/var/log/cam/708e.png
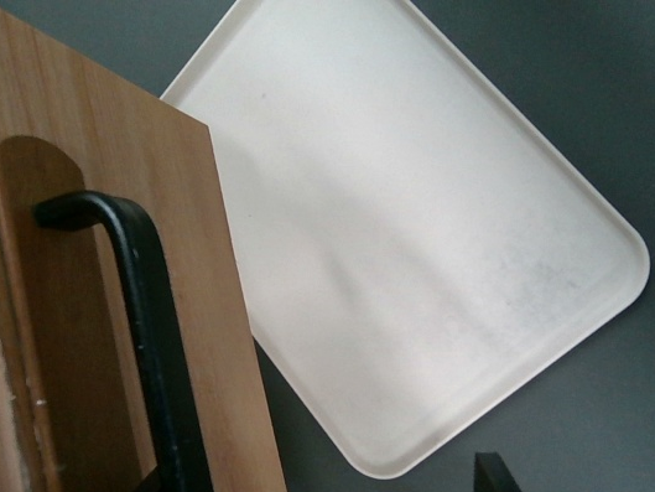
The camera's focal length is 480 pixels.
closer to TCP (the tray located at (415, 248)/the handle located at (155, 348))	The handle.
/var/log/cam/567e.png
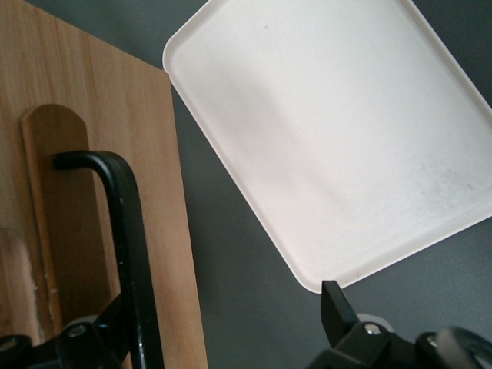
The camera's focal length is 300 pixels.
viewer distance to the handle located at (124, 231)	11 cm.
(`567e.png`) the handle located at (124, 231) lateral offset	4 cm left.
